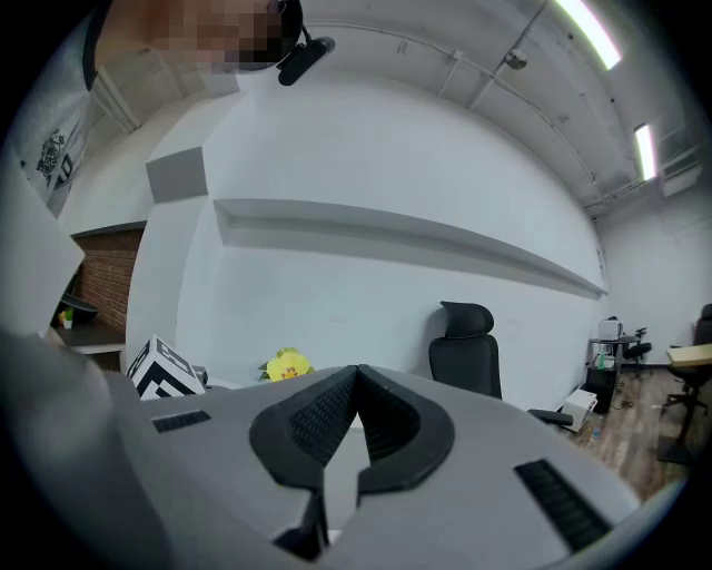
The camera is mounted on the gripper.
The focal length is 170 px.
Distance from camera: which is greater, point (x=204, y=330) or the yellow bloom at (x=288, y=364)?
It's point (x=204, y=330).

How far is point (x=320, y=313) from where the picture was taken?
Close to 26.9 inches.

What is the distance between the camera and point (x=335, y=253)?
Close to 28.9 inches.

Which one's further back, point (x=473, y=204) or point (x=298, y=154)?
Point (x=473, y=204), by depth.

